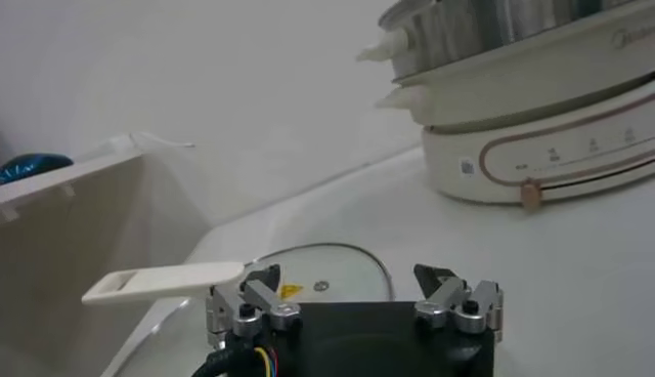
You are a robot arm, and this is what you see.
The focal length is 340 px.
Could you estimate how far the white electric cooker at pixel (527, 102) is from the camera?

Roughly 0.284 meters.

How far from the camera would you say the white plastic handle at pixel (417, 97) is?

Roughly 0.349 meters.

